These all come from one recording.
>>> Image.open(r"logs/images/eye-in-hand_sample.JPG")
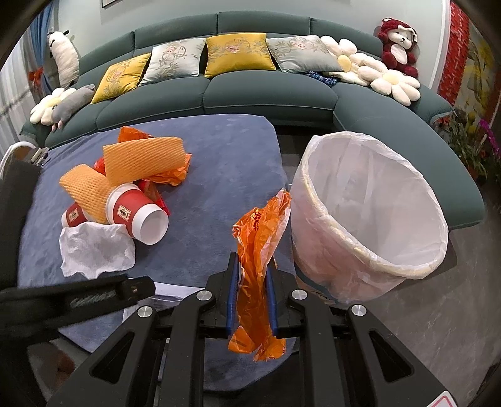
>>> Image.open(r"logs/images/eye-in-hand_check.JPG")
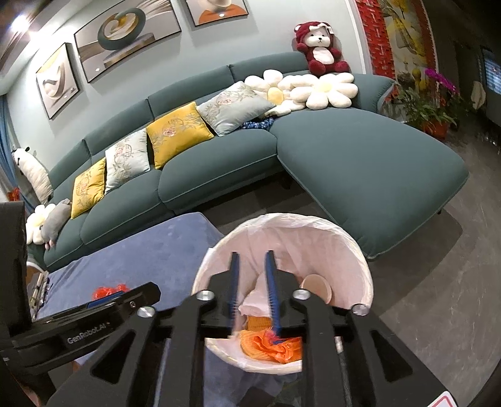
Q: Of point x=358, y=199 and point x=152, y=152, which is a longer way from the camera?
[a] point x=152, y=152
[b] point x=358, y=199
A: a
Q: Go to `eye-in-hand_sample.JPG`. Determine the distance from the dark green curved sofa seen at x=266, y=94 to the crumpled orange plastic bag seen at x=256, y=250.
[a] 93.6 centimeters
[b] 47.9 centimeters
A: a
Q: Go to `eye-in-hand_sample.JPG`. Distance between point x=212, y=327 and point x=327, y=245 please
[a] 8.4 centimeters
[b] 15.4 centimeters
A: b
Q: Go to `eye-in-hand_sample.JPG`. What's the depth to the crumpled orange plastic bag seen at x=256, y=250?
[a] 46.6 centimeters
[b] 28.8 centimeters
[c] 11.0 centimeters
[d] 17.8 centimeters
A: c
